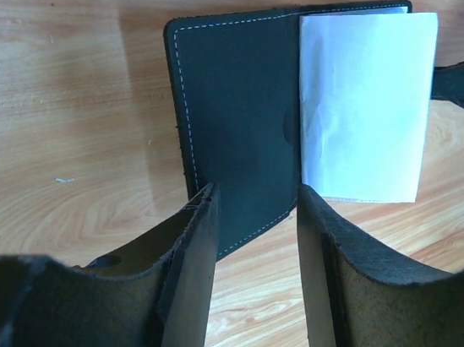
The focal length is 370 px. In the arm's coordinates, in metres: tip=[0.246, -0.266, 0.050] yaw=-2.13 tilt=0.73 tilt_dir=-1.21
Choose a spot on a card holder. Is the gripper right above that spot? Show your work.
Card holder: pixel (232, 51)
Spot straight below the gripper: (236, 173)
Gap right in the picture ≈ 0.000 m
Gap up in the picture ≈ 0.054 m
Picture right, in the arm's axes = (cos(yaw), sin(yaw)) = (cos(-2.13), sin(-2.13)) = (-0.531, -0.848)
Picture up, in the arm's axes = (-sin(yaw), cos(yaw)) = (0.848, -0.531)
Move = gap right · picture right + gap up · picture up = 0.000 · (-0.531, -0.848) + 0.054 · (0.848, -0.531) = (0.046, -0.029) m
New position = tip + move = (0.246, -0.266) + (0.046, -0.029) = (0.292, -0.295) m
Distance to move = √(0.046² + (-0.029)²) = 0.054 m
Lined up (within 0.02 m)? 0.054 ≥ 0.02, so no
